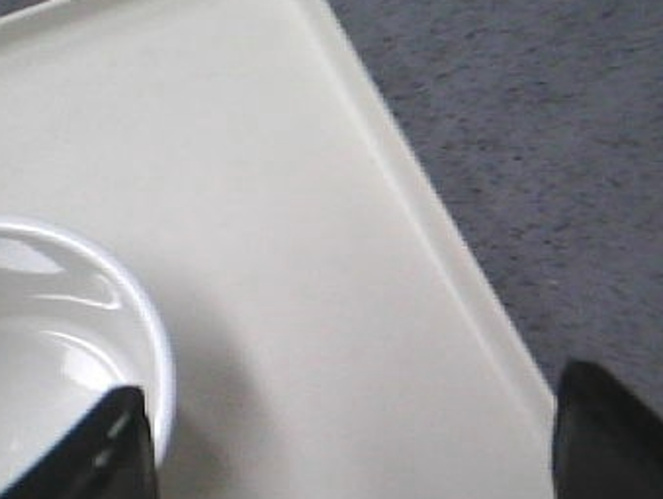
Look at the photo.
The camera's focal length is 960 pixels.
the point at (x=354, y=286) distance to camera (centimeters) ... 35
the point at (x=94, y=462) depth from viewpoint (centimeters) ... 9
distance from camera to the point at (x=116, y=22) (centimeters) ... 37
